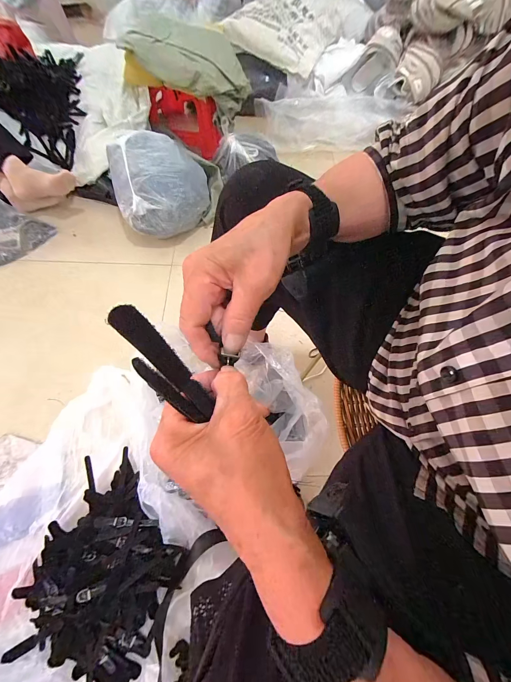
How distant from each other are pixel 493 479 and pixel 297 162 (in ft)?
4.335

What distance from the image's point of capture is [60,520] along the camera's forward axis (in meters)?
0.520

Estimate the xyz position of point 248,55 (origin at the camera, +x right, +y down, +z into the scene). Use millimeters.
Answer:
(-27, -1098, 1027)

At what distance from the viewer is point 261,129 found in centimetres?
108.0

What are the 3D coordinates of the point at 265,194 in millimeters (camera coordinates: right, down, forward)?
(14, -204, 373)

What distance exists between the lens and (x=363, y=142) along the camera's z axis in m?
1.133

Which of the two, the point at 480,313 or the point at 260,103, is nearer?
the point at 480,313

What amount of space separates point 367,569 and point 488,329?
0.713 ft

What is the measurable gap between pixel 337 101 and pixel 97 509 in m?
1.502

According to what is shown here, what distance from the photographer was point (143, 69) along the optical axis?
893 mm

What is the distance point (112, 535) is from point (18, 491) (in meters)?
0.238

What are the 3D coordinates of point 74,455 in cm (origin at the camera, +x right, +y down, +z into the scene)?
(-40.1, 25.3, 59.4)

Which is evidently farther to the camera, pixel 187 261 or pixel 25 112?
pixel 25 112

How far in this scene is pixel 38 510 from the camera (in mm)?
543

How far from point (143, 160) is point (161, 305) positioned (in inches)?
16.80

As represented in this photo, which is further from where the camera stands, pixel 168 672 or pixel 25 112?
pixel 25 112

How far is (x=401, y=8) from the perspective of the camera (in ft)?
3.167

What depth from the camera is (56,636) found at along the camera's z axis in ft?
1.417

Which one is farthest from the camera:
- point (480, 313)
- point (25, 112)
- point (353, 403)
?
point (25, 112)

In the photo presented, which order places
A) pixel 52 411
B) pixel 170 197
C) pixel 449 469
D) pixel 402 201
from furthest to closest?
pixel 170 197, pixel 52 411, pixel 402 201, pixel 449 469

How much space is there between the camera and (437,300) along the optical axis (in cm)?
22.7

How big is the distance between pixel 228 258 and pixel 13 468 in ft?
2.401

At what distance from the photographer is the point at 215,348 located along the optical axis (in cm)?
20.4
